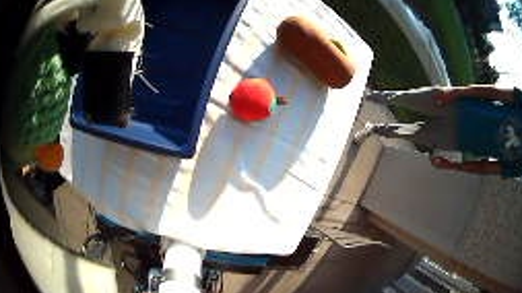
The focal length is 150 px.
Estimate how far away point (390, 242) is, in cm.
223.5
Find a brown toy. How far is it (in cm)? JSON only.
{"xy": [302, 38], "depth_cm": 26.1}
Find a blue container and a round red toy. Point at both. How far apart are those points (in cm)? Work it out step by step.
Blue container: at (190, 36), depth ≈ 24.1 cm
Round red toy: at (252, 98), depth ≈ 24.9 cm
Gap in the image plane ≈ 18.8 cm
Depth gap = 24.9 − 24.1 = 0.8 cm
Total distance = √(gap in the image plane² + depth gap²) = √(18.8² + 0.8²) = 18.8 cm
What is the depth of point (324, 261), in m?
1.549
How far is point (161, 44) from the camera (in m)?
0.222
